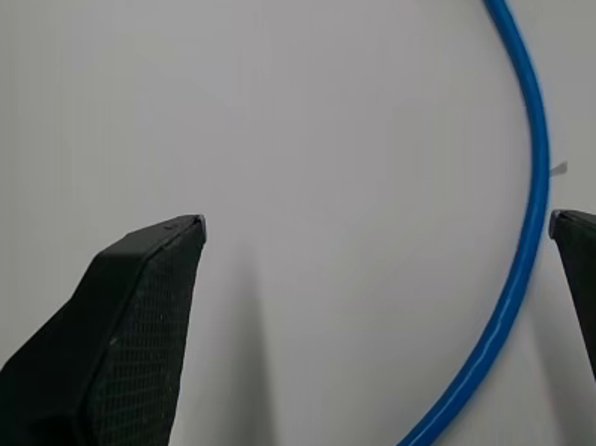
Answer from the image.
- Pixel <497, 27> and pixel <442, 428>: which of them is farther from the lens?
- pixel <497, 27>
- Pixel <587, 310> and pixel <377, 322>: which of them is farther from the lens?
- pixel <377, 322>
- I'm wondering how far pixel <587, 310> is from pixel <377, 322>. Answer in cm.
- 6.0 cm
